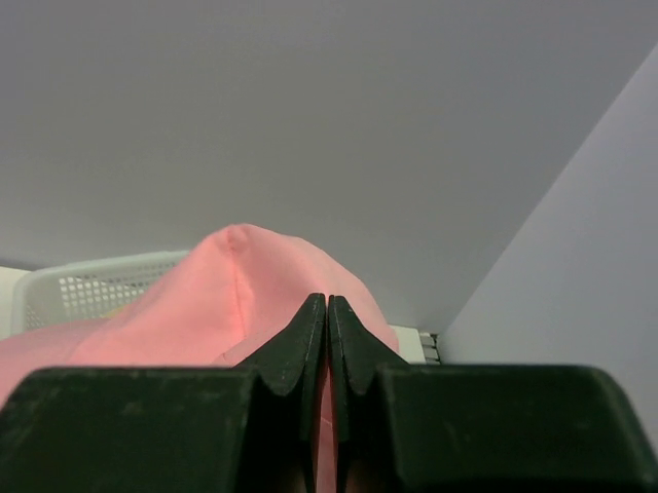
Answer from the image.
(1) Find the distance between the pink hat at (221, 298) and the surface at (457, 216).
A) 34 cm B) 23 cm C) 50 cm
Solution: C)
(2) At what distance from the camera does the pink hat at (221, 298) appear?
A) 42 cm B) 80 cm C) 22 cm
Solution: C)
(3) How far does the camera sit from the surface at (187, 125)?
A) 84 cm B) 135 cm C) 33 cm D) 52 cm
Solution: D)
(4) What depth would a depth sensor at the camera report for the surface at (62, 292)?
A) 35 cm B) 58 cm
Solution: B)
